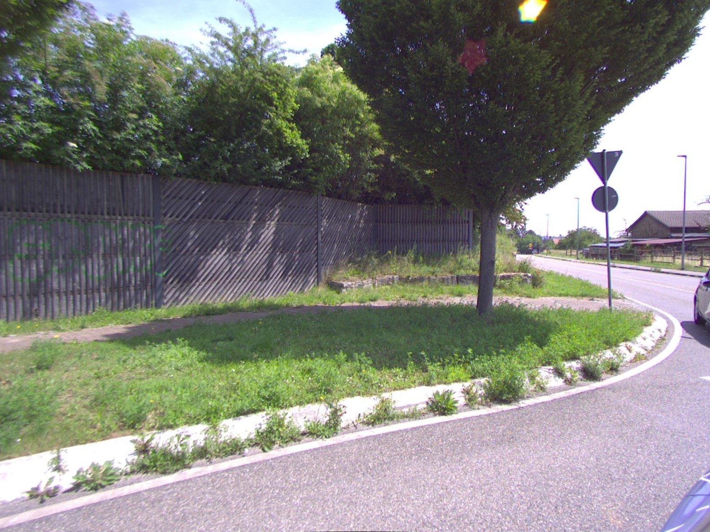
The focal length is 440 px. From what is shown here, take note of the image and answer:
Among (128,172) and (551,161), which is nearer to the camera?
(551,161)

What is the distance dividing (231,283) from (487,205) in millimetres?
6683

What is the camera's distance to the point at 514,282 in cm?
1526

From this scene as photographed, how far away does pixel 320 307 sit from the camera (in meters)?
10.7

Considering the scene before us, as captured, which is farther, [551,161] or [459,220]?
[459,220]

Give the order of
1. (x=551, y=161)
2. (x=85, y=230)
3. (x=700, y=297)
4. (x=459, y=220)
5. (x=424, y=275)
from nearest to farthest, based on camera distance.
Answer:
1. (x=551, y=161)
2. (x=85, y=230)
3. (x=700, y=297)
4. (x=424, y=275)
5. (x=459, y=220)

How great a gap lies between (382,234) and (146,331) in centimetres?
1110

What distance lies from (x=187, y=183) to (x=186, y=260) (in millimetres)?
1768

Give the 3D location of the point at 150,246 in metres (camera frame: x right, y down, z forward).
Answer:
(-4.55, -0.43, 9.89)

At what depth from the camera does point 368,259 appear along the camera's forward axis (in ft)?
48.7

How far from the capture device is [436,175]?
10.1 meters

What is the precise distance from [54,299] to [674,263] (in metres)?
41.4

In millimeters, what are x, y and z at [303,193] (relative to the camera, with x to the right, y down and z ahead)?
(-1542, -2074, 13175)

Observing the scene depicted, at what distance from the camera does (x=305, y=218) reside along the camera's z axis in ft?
43.6

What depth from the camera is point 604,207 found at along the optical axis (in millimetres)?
9983

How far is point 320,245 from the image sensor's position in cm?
1373

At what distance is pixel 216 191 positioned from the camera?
11.1 metres

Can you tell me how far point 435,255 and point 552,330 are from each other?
415 inches

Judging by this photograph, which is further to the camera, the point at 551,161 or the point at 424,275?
the point at 424,275

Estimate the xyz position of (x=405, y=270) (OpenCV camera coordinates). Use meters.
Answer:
(1.80, 0.16, 15.53)

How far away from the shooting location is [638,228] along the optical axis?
222 feet

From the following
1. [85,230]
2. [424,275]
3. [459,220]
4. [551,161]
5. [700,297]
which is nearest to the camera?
[551,161]

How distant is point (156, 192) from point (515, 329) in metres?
8.05
